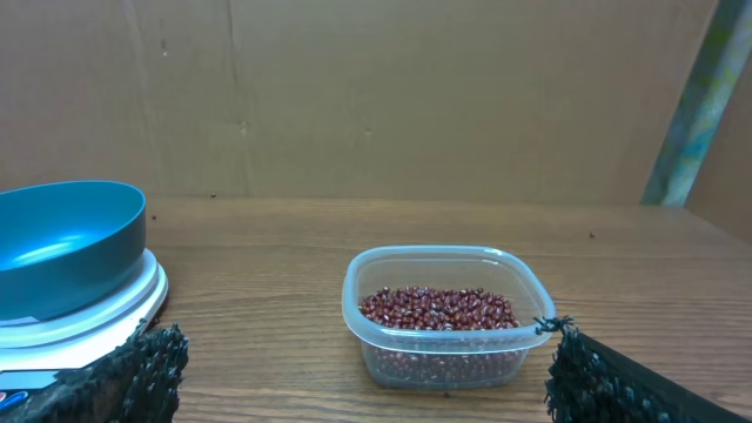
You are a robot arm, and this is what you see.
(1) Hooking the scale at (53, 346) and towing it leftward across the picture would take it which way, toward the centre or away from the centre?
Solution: away from the centre
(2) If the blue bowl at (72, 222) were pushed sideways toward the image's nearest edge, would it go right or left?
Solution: left
